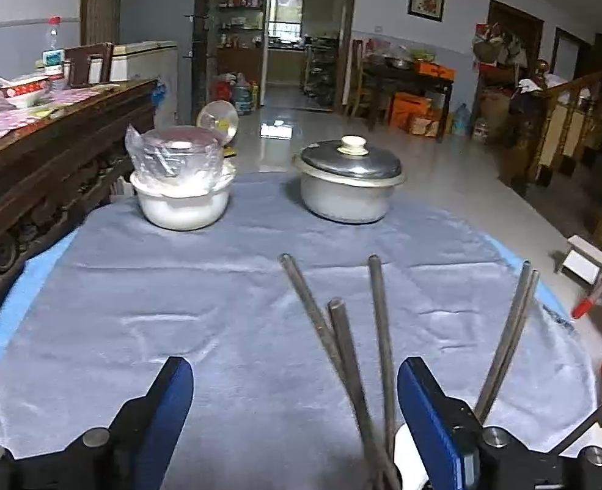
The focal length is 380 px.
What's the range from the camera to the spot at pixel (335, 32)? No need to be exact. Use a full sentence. The spot at pixel (335, 32) sits 4.3 m from the camera.
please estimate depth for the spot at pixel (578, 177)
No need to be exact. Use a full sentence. The spot at pixel (578, 177) sits 2.5 m from the camera.
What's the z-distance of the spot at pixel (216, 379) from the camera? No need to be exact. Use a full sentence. Measured from the camera, the spot at pixel (216, 379) is 0.4 m away.
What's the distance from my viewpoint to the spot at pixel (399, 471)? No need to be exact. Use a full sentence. The spot at pixel (399, 471) is at a depth of 0.2 m.
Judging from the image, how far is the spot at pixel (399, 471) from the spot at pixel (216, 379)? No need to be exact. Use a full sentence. The estimated distance from the spot at pixel (216, 379) to the spot at pixel (399, 471) is 0.2 m.
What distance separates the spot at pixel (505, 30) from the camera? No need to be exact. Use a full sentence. The scene depth at the spot at pixel (505, 30) is 3.9 m.
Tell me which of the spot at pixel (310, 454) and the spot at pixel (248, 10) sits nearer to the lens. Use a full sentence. Looking at the spot at pixel (310, 454) and the spot at pixel (248, 10), the camera sits closer to the spot at pixel (310, 454).
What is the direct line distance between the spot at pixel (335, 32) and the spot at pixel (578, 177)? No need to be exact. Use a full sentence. Going straight from the spot at pixel (335, 32) to the spot at pixel (578, 177) covers 3.4 m.
